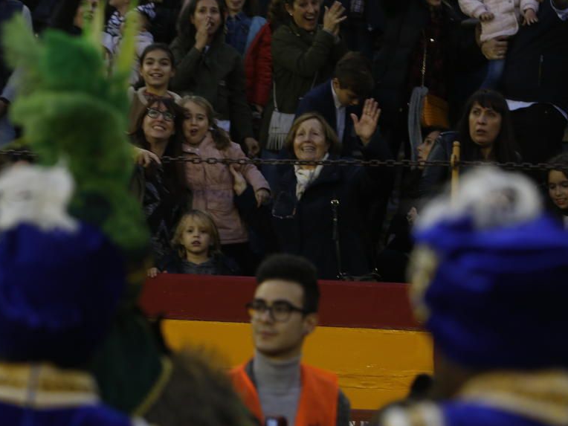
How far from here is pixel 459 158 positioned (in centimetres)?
1623

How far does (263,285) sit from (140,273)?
4779mm

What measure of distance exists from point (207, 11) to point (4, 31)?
1292 cm

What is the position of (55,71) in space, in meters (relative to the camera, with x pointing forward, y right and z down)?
(6.54, -0.52, -0.32)

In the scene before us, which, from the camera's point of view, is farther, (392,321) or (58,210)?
(392,321)

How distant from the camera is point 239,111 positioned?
1989 centimetres

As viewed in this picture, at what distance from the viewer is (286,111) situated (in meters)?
19.8

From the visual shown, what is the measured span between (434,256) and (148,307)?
1114cm

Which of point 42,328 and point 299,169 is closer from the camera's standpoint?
point 42,328

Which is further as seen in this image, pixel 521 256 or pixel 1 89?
pixel 1 89

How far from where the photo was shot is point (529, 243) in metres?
5.44

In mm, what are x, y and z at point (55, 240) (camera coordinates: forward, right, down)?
(5922, -469, 56)

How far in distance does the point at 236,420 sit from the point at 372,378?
9301 mm

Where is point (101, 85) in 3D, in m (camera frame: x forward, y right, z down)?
(6.73, -0.42, -0.30)

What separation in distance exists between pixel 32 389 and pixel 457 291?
0.98 metres

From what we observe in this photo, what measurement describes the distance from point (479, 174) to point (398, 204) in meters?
13.2

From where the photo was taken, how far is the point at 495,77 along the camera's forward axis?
775 inches

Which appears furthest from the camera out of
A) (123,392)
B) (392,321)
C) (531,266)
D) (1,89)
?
(1,89)

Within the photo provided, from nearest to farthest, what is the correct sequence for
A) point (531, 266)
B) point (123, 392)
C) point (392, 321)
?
1. point (531, 266)
2. point (123, 392)
3. point (392, 321)

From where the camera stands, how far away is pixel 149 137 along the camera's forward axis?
1735 centimetres

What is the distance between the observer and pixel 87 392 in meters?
6.00

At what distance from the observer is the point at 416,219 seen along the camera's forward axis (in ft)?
56.3

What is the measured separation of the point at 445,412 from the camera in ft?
17.7
